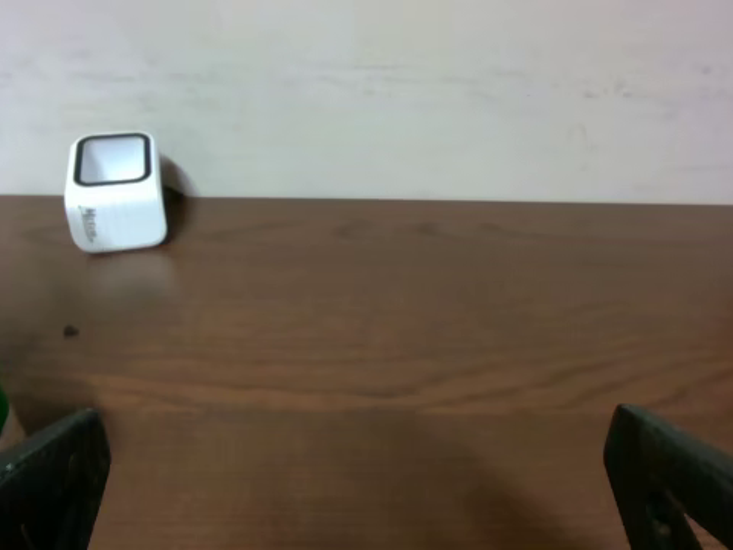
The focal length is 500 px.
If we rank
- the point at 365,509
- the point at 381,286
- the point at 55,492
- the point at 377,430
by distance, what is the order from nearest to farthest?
the point at 55,492, the point at 365,509, the point at 377,430, the point at 381,286

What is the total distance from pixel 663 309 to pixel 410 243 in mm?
234

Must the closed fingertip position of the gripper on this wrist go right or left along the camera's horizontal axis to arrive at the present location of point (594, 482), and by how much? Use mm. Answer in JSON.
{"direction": "right", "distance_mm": 130}

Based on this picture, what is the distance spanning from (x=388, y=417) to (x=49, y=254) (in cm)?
38.1

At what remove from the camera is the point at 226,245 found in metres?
0.50

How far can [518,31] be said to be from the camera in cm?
51.5

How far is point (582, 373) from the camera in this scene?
355mm

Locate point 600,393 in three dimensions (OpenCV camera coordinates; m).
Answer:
(0.157, 0.080, 0.338)

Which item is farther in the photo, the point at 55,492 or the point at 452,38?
the point at 452,38

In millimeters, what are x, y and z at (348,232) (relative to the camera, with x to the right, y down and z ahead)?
(-19, -45, 532)

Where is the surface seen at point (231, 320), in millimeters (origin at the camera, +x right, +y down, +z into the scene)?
(-109, 36, 395)

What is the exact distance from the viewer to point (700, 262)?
50.0 cm

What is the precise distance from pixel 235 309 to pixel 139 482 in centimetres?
16.5

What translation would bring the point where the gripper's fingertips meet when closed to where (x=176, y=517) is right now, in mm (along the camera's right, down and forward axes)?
(-94, 90, 156)

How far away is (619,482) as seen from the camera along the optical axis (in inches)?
3.67

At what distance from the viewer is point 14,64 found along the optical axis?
517mm

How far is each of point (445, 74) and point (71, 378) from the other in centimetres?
45.5

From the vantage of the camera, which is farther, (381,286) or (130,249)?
(130,249)

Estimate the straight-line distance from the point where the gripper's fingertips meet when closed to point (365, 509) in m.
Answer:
0.19

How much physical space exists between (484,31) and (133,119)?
1.301 ft

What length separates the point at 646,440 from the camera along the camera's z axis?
0.09 metres

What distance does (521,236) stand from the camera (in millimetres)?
536

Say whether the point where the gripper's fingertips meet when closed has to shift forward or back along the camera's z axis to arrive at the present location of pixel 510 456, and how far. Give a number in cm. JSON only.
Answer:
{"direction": "forward", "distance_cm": 19.7}

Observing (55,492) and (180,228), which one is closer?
(55,492)

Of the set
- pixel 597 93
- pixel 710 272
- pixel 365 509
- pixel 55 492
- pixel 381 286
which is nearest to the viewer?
pixel 55 492

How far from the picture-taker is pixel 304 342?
1.225 ft

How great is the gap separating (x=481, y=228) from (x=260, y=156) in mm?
268
